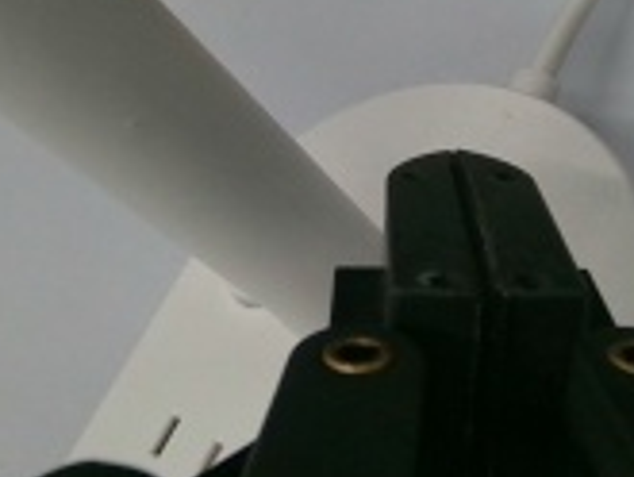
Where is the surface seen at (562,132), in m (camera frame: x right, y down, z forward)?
(0.045, -0.019, 0.147)

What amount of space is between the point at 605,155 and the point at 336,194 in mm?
52

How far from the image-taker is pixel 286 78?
9.43 inches

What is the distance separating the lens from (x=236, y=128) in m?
0.106

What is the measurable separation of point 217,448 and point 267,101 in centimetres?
11.4

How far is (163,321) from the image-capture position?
0.177 m

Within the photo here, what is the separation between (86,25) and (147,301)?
0.146m

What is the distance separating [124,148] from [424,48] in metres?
0.135

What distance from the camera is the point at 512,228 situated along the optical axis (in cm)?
8.6

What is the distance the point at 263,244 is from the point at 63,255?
0.154m

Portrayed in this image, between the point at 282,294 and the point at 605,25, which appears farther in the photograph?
the point at 605,25

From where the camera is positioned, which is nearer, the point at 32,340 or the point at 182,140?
the point at 182,140

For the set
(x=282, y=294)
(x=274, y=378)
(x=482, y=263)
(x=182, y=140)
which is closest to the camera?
(x=482, y=263)

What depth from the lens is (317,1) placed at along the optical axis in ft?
0.817

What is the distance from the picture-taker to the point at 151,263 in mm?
233

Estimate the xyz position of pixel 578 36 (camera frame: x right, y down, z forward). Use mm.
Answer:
(63, -48, 193)

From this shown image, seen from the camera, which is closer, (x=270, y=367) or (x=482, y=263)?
(x=482, y=263)

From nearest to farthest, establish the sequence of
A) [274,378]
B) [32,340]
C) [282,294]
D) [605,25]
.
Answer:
[282,294]
[274,378]
[605,25]
[32,340]

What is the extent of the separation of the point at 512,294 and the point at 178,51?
0.160 feet

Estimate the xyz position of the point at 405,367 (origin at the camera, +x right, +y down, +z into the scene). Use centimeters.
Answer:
(0.7, 1.0, 6.9)

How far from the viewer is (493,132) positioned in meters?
0.155

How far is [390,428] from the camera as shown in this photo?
0.205 feet

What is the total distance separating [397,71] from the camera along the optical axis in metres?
0.217
